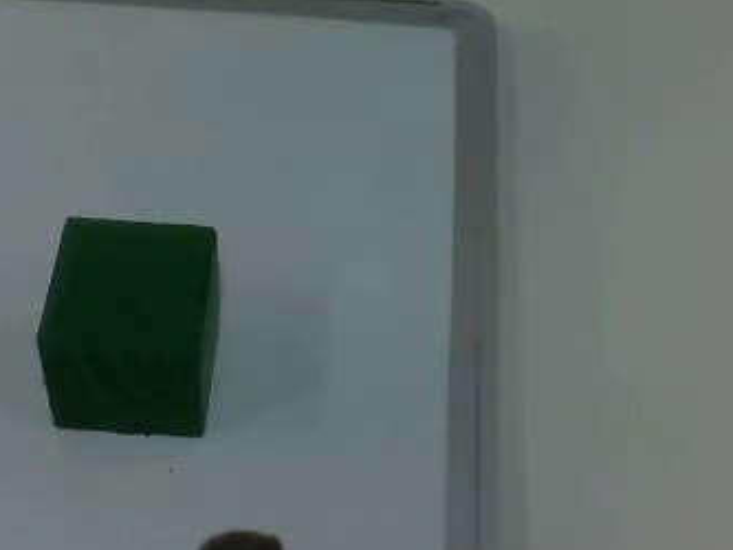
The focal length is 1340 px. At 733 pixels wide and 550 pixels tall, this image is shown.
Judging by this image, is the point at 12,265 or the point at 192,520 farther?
the point at 12,265

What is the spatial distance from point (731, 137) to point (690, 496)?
0.560 feet

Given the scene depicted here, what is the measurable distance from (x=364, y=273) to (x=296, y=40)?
13.1cm

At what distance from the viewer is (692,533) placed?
16.57 inches

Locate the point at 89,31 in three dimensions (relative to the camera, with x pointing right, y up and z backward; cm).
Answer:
(-11.6, 10.2, -56.1)

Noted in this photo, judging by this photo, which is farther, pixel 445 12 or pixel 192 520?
pixel 445 12

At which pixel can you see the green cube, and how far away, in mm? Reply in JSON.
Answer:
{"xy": [130, 322], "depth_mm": 397}

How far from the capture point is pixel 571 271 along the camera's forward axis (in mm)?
489

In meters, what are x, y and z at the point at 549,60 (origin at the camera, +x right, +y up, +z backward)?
(0.077, 0.090, -0.565)

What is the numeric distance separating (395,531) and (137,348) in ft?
0.32

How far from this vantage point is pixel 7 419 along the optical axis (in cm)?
43.6

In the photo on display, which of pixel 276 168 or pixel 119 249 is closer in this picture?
pixel 119 249

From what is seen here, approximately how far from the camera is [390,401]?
445mm

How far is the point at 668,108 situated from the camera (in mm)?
548

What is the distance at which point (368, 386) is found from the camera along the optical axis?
0.45 meters

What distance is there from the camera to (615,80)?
558 millimetres

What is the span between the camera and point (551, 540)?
0.42 metres

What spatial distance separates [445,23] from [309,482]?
0.23m
